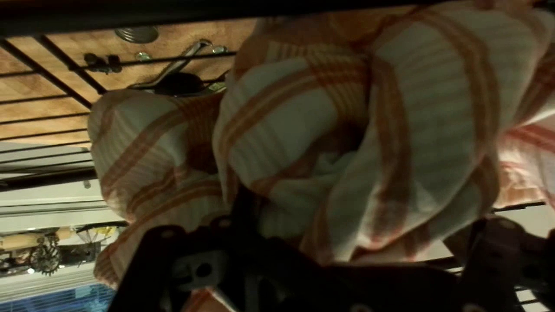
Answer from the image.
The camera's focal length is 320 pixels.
The distance from the camera to the cloth at [425, 108] comes out to 4.0 inches.
The spot at [325, 83] appears at a camera distance of 4.7 inches.
The real-world distance between the spot at [325, 83] and the cloth at [425, 108] is approximately 1.4 inches.
Of the spot at [373, 177] and the spot at [130, 199], nearest the camera position is the spot at [373, 177].
The segment joining the spot at [373, 177] and the spot at [504, 107] has a length of 1.8 inches.
